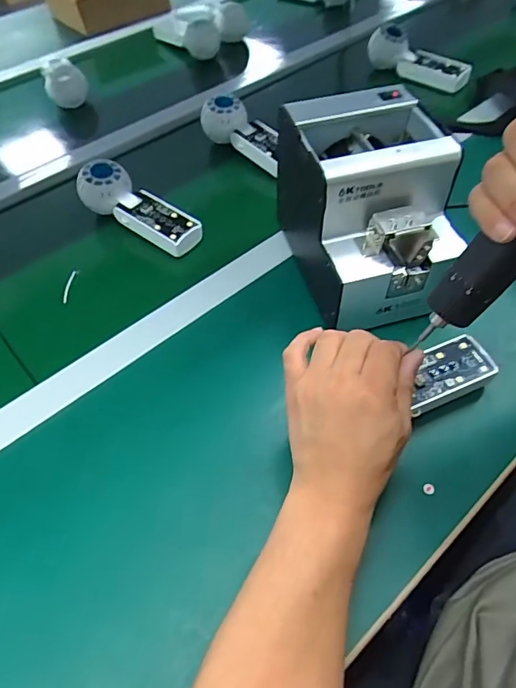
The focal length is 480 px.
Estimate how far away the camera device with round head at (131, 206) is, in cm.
59.0
